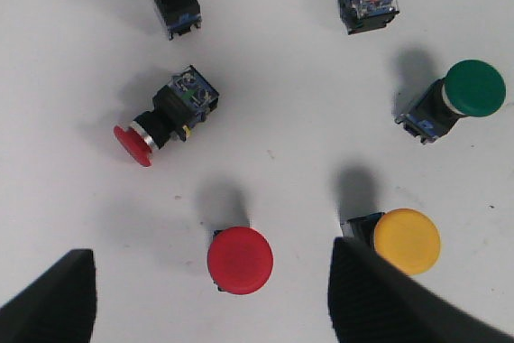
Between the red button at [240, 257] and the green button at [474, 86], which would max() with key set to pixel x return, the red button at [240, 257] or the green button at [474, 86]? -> the green button
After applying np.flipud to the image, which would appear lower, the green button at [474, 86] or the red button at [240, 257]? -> the green button
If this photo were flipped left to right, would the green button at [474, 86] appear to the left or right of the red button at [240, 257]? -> left
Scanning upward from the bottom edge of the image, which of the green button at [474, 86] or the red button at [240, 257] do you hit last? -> the green button
